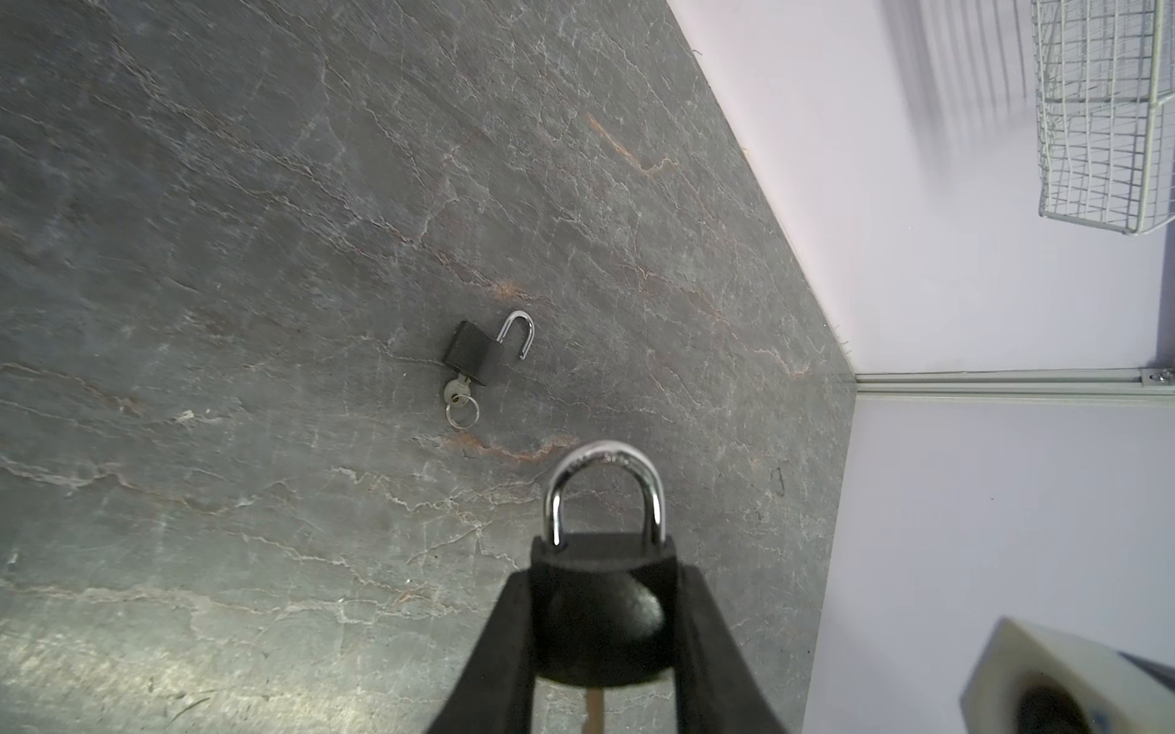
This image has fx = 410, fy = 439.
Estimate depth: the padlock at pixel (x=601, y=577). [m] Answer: 0.083 metres
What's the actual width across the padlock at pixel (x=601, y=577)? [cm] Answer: 3.1 centimetres
